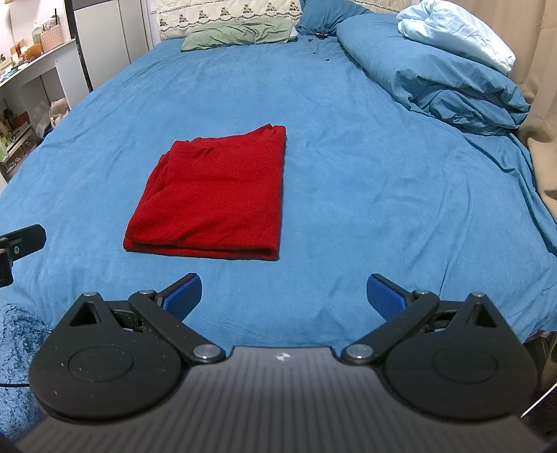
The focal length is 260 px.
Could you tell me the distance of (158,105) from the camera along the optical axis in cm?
66.1

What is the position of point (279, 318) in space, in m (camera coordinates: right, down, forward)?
(-0.004, 0.103, 0.268)

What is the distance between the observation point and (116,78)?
0.907 metres

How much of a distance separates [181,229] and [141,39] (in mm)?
1815

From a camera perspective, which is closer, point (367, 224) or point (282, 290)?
point (282, 290)

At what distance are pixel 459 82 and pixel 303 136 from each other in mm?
476

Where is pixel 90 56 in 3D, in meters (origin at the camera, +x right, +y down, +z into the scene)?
(-1.129, -0.973, 0.951)

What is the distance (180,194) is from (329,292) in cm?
24.6

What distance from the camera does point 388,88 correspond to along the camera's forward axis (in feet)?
2.061

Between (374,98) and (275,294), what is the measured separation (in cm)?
63.4

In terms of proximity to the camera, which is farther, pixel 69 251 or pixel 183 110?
pixel 183 110

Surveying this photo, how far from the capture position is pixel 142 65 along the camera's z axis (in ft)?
3.350

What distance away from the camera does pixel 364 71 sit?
80.6 cm

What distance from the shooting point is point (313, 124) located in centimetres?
55.5

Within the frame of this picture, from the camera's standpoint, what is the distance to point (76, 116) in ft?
2.187

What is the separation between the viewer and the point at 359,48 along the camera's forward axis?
0.724m

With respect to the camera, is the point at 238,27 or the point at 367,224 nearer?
the point at 367,224
